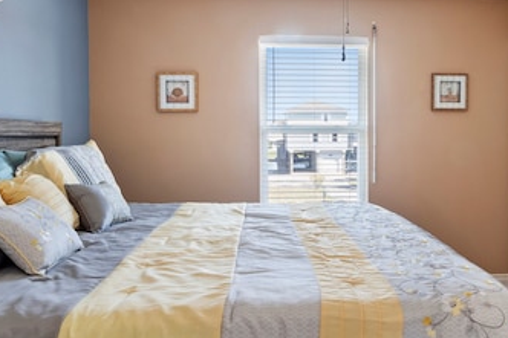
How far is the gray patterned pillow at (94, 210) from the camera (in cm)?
218.6
